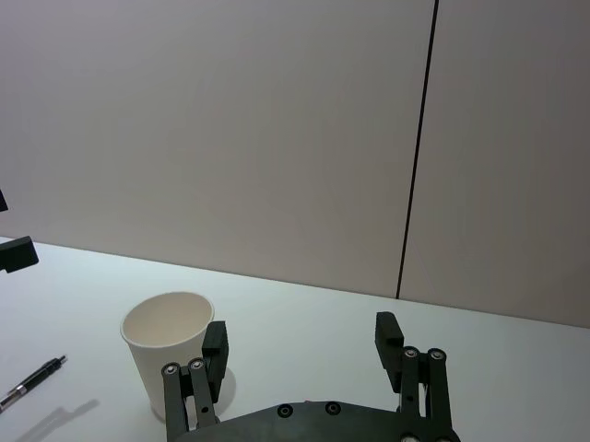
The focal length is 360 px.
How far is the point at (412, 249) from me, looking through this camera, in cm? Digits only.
53
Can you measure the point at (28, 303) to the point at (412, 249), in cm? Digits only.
60
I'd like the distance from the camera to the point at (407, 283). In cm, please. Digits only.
56
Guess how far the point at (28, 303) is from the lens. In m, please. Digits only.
0.56
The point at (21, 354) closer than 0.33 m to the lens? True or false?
false
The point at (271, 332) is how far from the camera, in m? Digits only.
0.51
